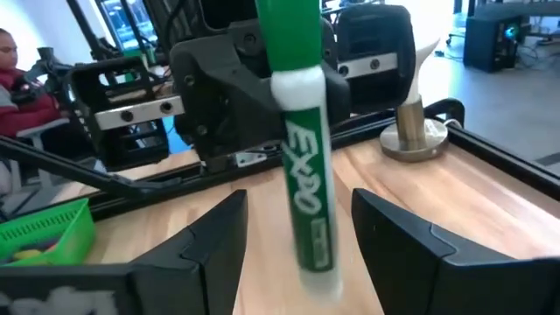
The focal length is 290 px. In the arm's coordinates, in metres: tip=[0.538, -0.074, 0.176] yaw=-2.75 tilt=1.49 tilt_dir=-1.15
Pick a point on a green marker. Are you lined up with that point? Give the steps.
Green marker: pixel (289, 17)
Where the gripper would land if it went straight down: (305, 203)
Offset right in the picture ~ 0.009 m (measured in the arm's xy plane; from this camera angle, the point appears left of the landing spot)
Offset up in the picture ~ 0.003 m
Picture right, in the arm's axes = (cos(yaw), sin(yaw)) = (cos(-2.75), sin(-2.75)) = (-0.924, -0.382)
Picture up, in the arm's axes = (-sin(yaw), cos(yaw)) = (0.382, -0.924)
Move = offset right * picture right + offset up * picture up = 0.009 * (-0.924, -0.382) + 0.003 * (0.382, -0.924) = (-0.007, -0.006) m
Target = tip + move = (0.538, -0.074) + (-0.007, -0.006) = (0.531, -0.080) m
Distance to move = sqrt((-0.007)**2 + (-0.006)**2) = 0.009 m
Lined up (within 0.02 m)? 0.009 < 0.02, so yes
